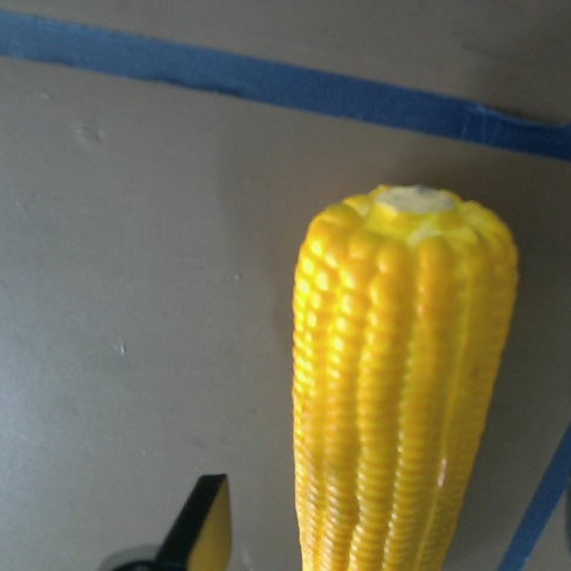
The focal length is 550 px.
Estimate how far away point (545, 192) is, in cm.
14.2
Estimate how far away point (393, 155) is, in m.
0.138
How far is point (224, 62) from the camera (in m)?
0.128
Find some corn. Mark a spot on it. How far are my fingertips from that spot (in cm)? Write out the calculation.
Where the fingertips would meet: pixel (393, 485), depth ≈ 16.0 cm
Corn: pixel (407, 273), depth ≈ 10.9 cm
Forward = object depth - fingertip depth = 10.9 - 16.0 = -5.1 cm
Right of the fingertips ≈ -0.1 cm
Down from the fingertips ≈ -6.1 cm
Straight-line distance = √(forward² + right² + down²) = √((-5.1)² + (-0.1)² + (-6.1)²) = 8.0 cm
